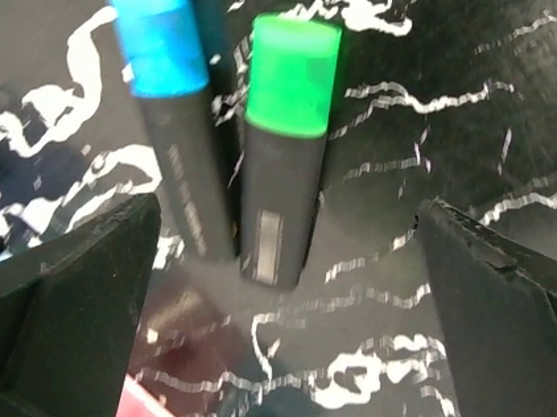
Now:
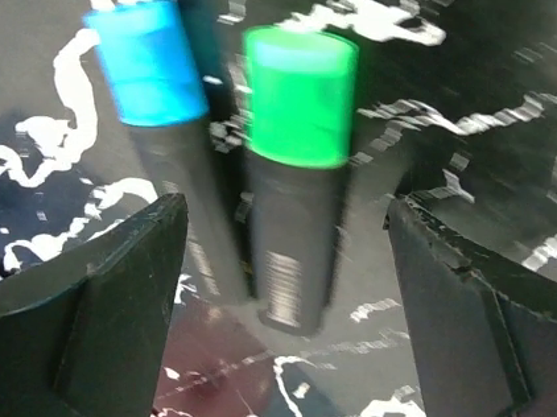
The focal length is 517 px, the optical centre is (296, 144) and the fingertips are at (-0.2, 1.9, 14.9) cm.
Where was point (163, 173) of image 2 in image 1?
[165, 139]
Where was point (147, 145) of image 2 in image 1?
[153, 113]
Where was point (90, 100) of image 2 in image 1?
[97, 74]
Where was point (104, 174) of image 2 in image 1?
[103, 144]
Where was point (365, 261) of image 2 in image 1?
[340, 224]
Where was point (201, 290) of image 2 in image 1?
[189, 251]
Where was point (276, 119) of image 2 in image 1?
[272, 92]
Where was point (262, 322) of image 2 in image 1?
[243, 282]
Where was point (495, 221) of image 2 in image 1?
[450, 188]
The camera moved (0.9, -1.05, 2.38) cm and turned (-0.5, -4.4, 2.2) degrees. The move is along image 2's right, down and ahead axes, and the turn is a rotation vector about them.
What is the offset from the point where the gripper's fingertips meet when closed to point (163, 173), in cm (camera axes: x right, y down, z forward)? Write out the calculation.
Match in image 1: (165, 139)
Lens distortion: small
Without the rotation = (165, 139) rotated by (0.5, 4.4, -2.2) degrees = (206, 139)
Parallax in x = 206 - 163 = 43 px
Pixels from centre = 206 - 296 = -90 px
Depth = (focal length * move right - pixels from centre * move ahead) / parallax = (517 * 0.9 - (-90) * 2.38) / 43 = (465.3 - (-214.2)) / 43 = 679.5 / 43 = 15.8 cm
Right of the camera = (x - centre x) * depth / focal length = (163 - 296) * 15.8 / 517 = -4.1 cm
Down from the camera = (y - centre y) * depth / focal length = (173 - 144) * 15.8 / 517 = 0.9 cm
Offset = (right, down, depth) - fingertips = (-4.1, 0.9, 15.8) - (-0.2, 1.9, 14.9) = (-3.9, -1.0, 0.9) cm
Is that point where the fingertips would close? maybe
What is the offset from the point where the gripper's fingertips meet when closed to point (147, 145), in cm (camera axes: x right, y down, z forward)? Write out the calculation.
Match in image 1: (153, 113)
Lens distortion: small
Without the rotation = (153, 113) rotated by (0.5, 4.4, -2.2) degrees = (194, 114)
Parallax in x = 194 - 147 = 47 px
Pixels from centre = 194 - 296 = -102 px
Depth = (focal length * move right - pixels from centre * move ahead) / parallax = (517 * 0.9 - (-102) * 2.38) / 47 = (465.3 - (-242.76)) / 47 = 708.06 / 47 = 15.1 cm
Right of the camera = (x - centre x) * depth / focal length = (147 - 296) * 15.1 / 517 = -4.4 cm
Down from the camera = (y - centre y) * depth / focal length = (145 - 144) * 15.1 / 517 = 0.0 cm
Offset = (right, down, depth) - fingertips = (-4.4, 0.0, 15.1) - (-0.2, 1.9, 14.9) = (-4.2, -1.9, 0.2) cm
Is that point where the fingertips would close? no
